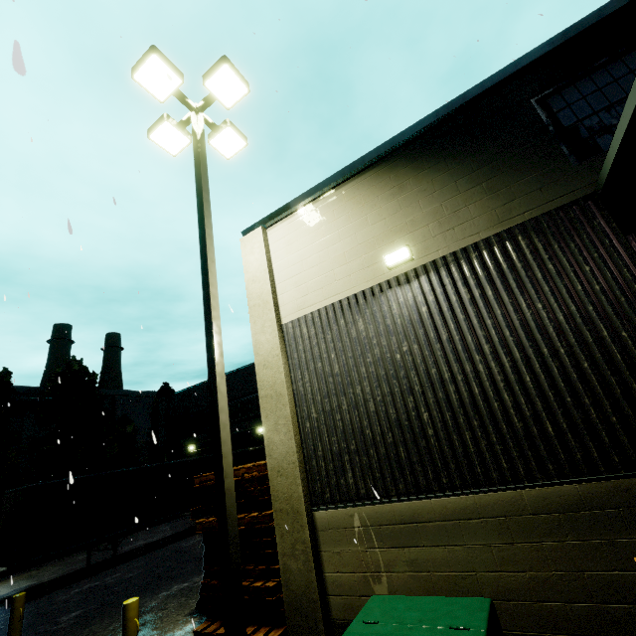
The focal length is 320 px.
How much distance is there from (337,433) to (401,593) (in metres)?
2.32

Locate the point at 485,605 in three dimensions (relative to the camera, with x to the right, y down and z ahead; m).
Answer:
(1.69, 2.90, 3.21)

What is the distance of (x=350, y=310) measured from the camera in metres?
5.99

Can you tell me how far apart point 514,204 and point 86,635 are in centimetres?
1233

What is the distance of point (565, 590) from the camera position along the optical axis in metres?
3.69

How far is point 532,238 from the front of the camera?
4.70m

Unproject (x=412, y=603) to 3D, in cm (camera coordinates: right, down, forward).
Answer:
(104, 314, 350)

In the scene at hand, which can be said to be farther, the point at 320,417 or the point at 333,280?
the point at 333,280

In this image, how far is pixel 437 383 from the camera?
16.1 ft

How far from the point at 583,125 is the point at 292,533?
26.0ft

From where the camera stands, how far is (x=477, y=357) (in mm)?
4707

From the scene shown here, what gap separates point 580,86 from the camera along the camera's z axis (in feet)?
16.3

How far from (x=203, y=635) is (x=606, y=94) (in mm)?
11228

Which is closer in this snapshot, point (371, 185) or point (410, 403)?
point (410, 403)

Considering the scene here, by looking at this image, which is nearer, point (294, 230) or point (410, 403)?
point (410, 403)

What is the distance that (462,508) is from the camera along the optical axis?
14.4ft

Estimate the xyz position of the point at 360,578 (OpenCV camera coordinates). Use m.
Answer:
(0.64, 3.97, 4.84)

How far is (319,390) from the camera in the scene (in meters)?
5.94

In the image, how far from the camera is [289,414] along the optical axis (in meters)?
5.93

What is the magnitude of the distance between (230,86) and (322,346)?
18.2 feet

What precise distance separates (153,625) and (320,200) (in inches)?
394
